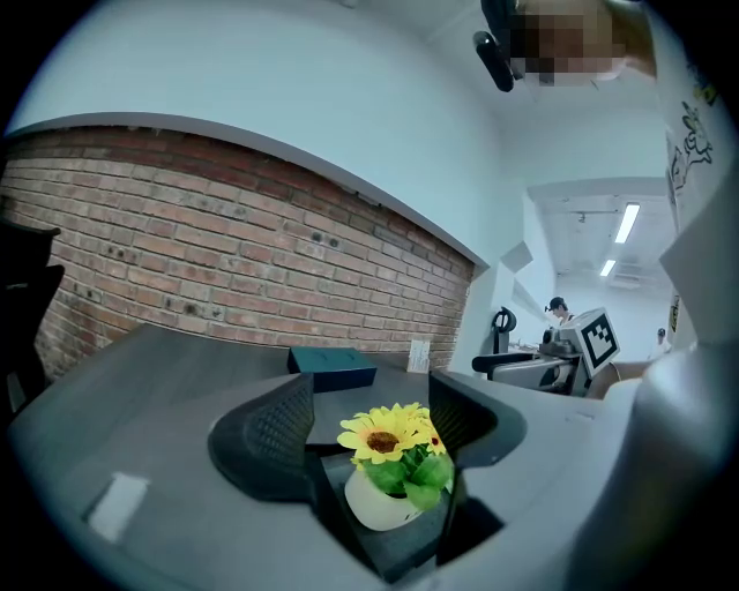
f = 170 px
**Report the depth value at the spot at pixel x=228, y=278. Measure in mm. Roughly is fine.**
That's 477 mm.

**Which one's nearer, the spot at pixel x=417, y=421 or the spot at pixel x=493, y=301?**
The spot at pixel x=417, y=421 is closest.

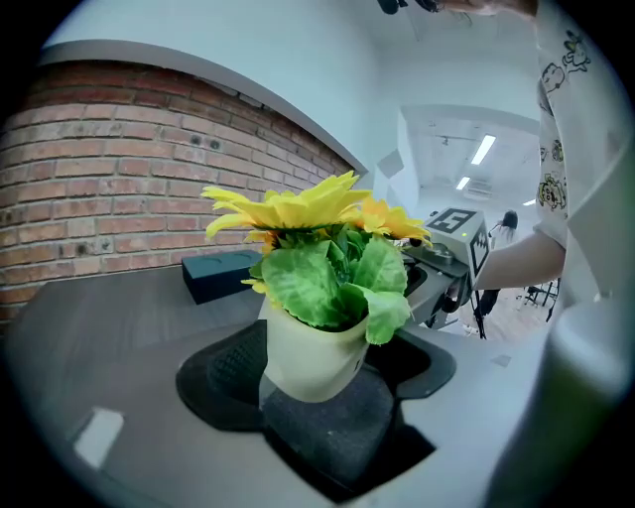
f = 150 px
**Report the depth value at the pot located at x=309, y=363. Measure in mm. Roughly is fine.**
That's 72 mm.

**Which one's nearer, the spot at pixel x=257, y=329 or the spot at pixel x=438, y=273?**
The spot at pixel x=257, y=329 is closest.

